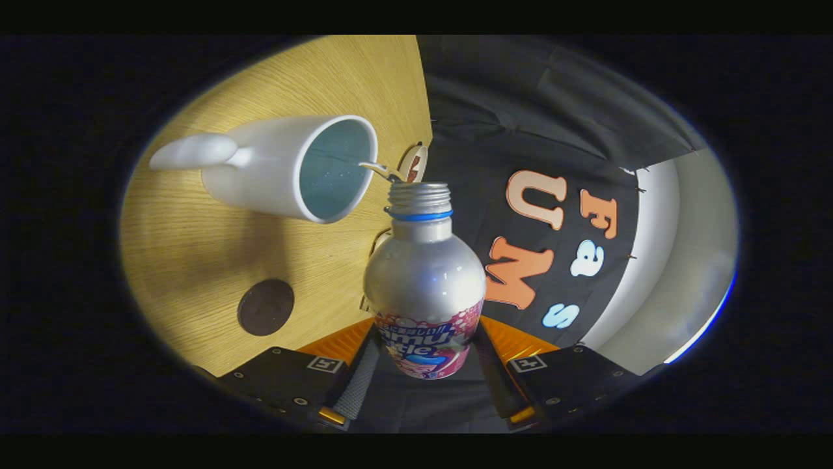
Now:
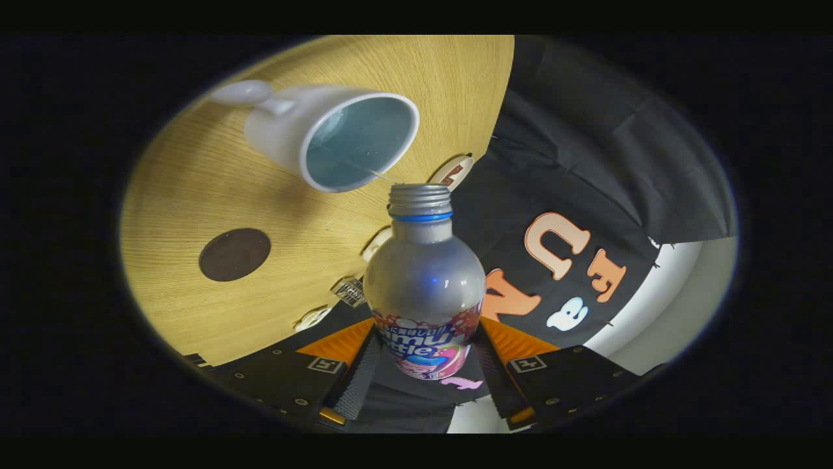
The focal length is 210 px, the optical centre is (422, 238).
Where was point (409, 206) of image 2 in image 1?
moved
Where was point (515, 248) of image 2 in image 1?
[504, 213]
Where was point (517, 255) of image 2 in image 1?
[510, 218]
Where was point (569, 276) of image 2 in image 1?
[567, 223]
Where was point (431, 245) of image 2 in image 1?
moved
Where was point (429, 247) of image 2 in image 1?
moved
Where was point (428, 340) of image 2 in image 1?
moved
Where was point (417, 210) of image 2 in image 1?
moved
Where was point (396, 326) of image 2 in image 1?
on the gripper
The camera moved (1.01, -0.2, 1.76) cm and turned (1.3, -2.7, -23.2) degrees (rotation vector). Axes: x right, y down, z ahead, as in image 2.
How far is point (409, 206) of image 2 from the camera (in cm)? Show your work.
Match in image 1: it moved, so can't triangulate
Depth ≈ 9.1 cm
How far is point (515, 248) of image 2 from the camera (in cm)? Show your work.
Match in image 1: (504, 213)
Lens distortion: small
Without the rotation = (504, 213) rotated by (-1.3, 2.7, 23.2) degrees = (518, 254)
Disparity in y = 254 - 248 = 6 px, too small to triangulate
Depth ≈ 71.9 cm
